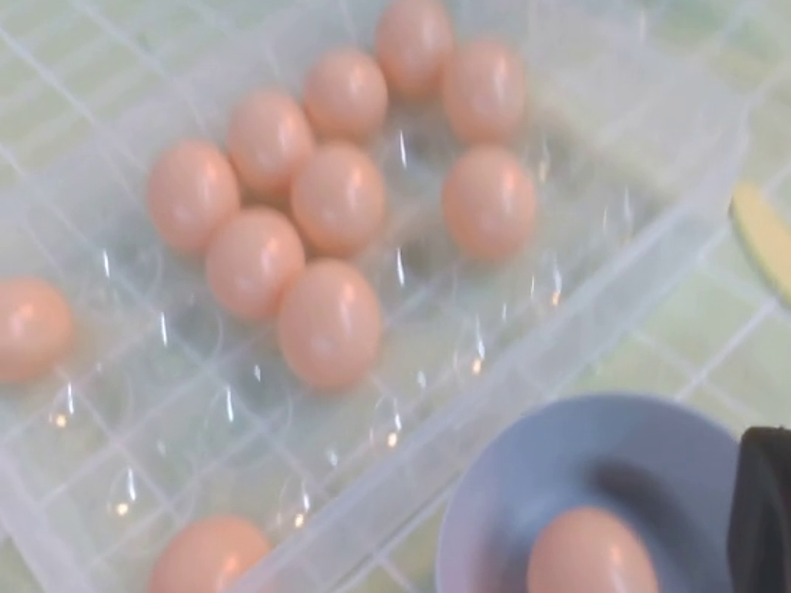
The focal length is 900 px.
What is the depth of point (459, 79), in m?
0.453
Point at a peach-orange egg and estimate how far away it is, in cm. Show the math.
Location: (255, 253)
Endpoints: (225, 307), (282, 214)
Size in the image = √((282 - 225)² + (307 - 214)²) = 109 px
Real size ≈ 4.9 cm
Depth = focal length · real size / size in the image = 900 · 4.9 / 109 = 40.5 cm
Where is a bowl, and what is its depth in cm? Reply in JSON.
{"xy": [642, 459], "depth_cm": 33.7}
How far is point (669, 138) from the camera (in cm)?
46.8
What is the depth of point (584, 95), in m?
0.490
